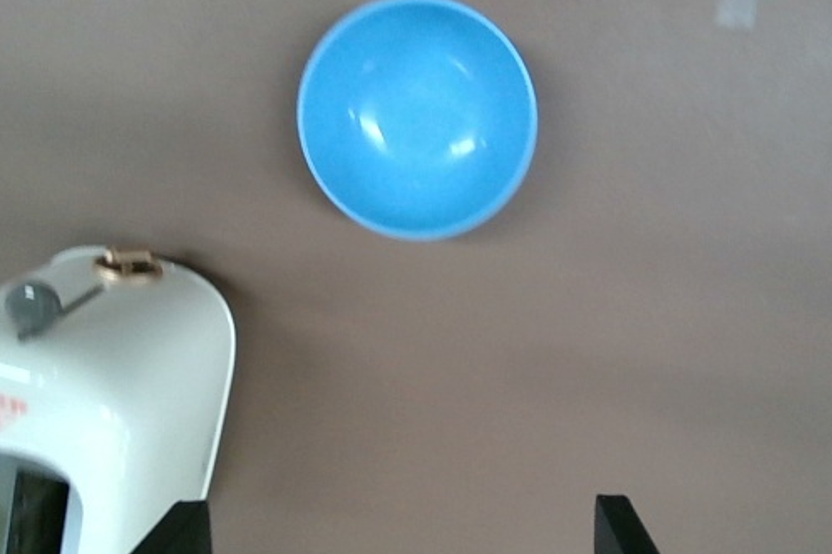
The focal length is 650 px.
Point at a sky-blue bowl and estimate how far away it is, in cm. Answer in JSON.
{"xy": [417, 114], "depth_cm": 40.6}
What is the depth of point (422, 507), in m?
0.496
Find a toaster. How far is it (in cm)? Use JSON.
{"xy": [76, 384], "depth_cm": 29.3}
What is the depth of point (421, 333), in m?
0.458
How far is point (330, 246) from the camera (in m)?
0.440
